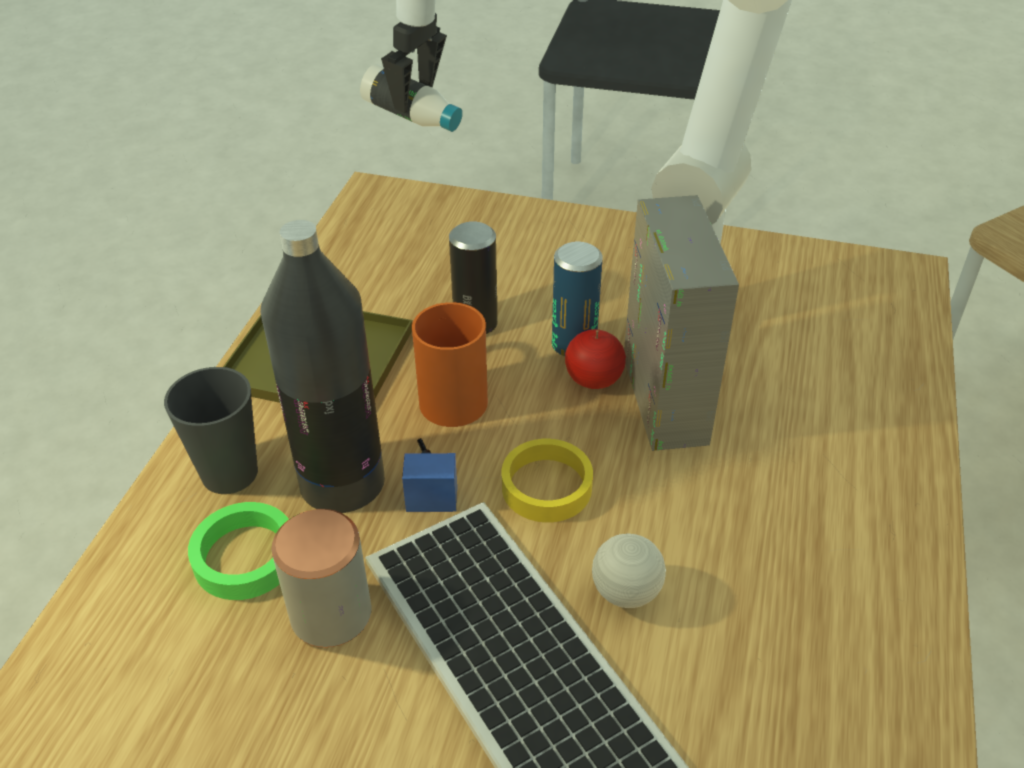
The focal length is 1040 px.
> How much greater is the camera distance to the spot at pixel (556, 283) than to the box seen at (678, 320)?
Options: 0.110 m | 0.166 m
0.166 m
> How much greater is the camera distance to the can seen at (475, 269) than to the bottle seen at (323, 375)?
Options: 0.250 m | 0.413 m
0.250 m
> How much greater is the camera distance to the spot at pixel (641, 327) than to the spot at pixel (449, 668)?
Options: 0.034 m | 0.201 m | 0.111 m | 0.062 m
0.201 m
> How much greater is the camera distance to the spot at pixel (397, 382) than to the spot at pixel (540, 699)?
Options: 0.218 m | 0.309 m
0.309 m
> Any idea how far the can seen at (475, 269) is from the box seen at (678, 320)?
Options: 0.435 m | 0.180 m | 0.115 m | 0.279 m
0.279 m
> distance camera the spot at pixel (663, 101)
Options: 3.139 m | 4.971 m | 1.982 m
3.139 m
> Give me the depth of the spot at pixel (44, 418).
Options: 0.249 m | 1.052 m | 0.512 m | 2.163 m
2.163 m
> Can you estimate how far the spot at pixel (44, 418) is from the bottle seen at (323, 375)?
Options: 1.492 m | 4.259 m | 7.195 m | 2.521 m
1.492 m
